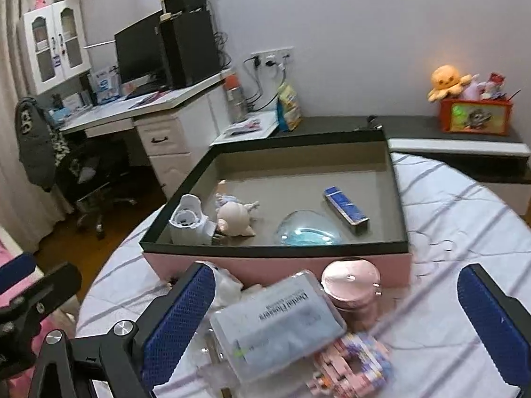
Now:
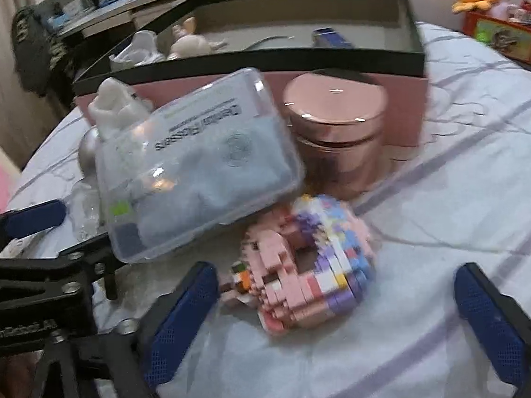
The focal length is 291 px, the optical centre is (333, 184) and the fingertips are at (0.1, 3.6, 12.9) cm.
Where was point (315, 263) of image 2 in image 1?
[361, 367]
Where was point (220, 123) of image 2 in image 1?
[297, 304]
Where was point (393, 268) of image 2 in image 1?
[400, 364]
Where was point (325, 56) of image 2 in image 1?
[342, 249]
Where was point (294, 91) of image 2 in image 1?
[328, 278]
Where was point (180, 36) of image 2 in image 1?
[223, 203]
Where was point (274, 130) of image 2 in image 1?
[327, 305]
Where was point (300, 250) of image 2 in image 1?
[351, 361]
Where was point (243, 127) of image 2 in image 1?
[311, 305]
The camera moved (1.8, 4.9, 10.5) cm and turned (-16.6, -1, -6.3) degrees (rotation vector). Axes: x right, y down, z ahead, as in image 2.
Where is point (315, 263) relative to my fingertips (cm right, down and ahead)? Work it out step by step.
In image 1: (361, 367)
Lens distortion: noticeable, but triangulation still works here
Corrected for the turn = (361, 367) rotated by (16.6, 1, 6.3) degrees = (349, 267)
Parallax in x = 349 - 315 = 34 px
Pixels from centre = 349 - 333 = 16 px
Depth = (focal length * move right - pixels from centre * move ahead) / parallax = (291 * 1.8 - 16 * 10.5) / 34 = (523.8 - 168) / 34 = 355.8 / 34 = 10.5 cm
Right of the camera = (x - centre x) * depth / focal length = (315 - 333) * 10.5 / 291 = -0.6 cm
Down from the camera = (y - centre y) * depth / focal length = (263 - 184) * 10.5 / 291 = 2.9 cm
From the fingertips = (right, down, depth) - fingertips = (-0.6, 2.9, 10.5) - (0.1, 3.6, 12.9) = (-0.7, -0.7, -2.4) cm
Between the fingers? maybe
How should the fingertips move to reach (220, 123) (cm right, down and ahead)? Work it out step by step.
In image 1: (297, 304)
Lens distortion: too large to triangulate
Estimated depth ~ 10.9 cm
Right of the camera ~ -4.6 cm
Down from the camera ~ -2.4 cm
From the fingertips = (right, down, depth) - fingertips = (-4.6, -2.4, 10.9) - (0.1, 3.6, 12.9) = (-4.7, -6.0, -2.0) cm
Between the fingers? no
